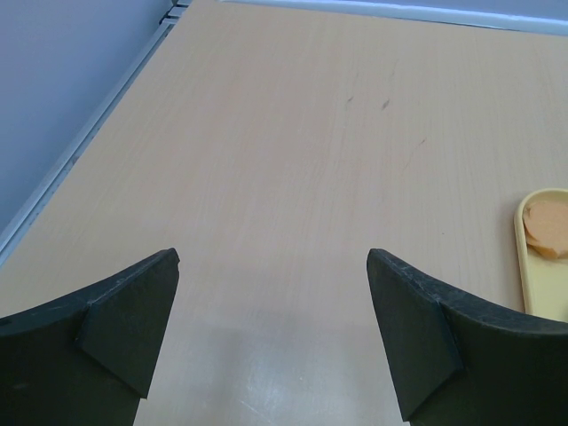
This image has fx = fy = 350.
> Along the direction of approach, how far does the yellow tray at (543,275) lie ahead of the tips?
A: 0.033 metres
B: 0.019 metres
A
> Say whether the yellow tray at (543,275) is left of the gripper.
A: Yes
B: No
B
